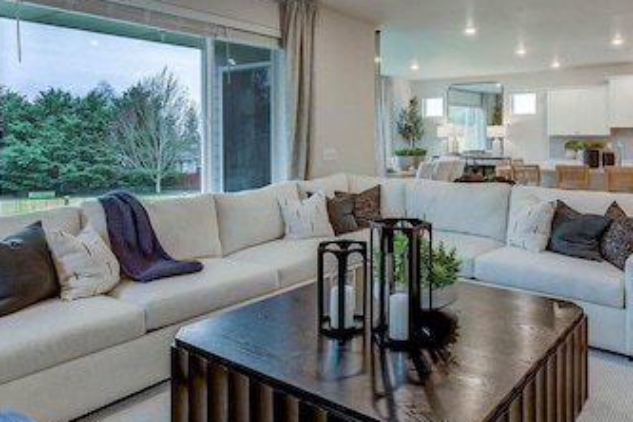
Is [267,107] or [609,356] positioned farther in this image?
[267,107]

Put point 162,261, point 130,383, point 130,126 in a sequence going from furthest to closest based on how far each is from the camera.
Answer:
point 130,126 > point 162,261 > point 130,383

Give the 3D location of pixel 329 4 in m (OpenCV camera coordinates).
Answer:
(0.15, -2.20, 5.16)

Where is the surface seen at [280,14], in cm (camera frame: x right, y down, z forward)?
(-34, -198, 494)

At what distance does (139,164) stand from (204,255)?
3.40 ft

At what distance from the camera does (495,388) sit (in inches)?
69.5

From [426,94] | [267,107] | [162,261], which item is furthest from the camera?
[426,94]

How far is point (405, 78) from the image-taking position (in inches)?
438

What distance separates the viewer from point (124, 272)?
10.8 ft

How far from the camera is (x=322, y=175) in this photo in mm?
5492

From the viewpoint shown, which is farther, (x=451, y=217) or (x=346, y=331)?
(x=451, y=217)

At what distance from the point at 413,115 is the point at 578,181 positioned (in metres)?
5.39

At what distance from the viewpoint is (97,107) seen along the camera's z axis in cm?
401

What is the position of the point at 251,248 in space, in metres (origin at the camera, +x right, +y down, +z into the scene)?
(-0.47, 0.26, 4.14)

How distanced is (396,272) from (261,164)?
3.30m

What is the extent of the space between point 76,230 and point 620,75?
29.5 feet

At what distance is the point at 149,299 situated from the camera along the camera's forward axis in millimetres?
2960

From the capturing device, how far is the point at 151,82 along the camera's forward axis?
4335mm

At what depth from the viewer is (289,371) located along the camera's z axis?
1.99 meters

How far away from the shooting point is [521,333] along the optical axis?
2.20 metres

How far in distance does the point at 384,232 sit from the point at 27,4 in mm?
2931

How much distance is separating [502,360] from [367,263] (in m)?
0.72

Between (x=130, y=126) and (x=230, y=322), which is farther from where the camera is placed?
(x=130, y=126)
